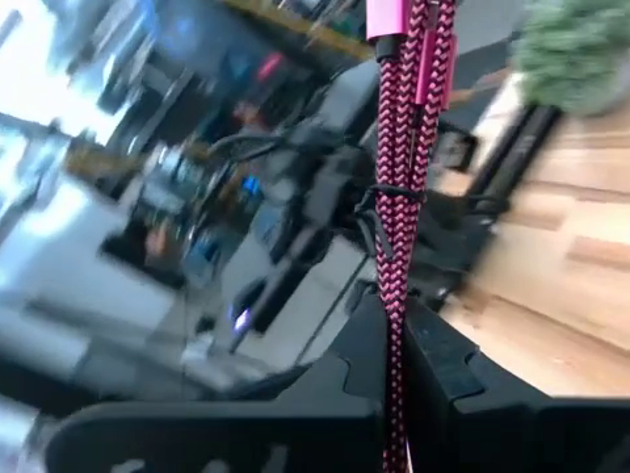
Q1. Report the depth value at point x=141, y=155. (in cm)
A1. ~380.5 centimeters

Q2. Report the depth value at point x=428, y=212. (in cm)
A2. ~33.6 centimeters

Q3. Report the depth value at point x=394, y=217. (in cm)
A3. ~10.4 centimeters

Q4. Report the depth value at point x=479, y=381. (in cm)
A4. ~6.2 centimeters

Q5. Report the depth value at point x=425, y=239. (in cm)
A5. ~32.7 centimeters

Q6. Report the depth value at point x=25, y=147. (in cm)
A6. ~370.5 centimeters

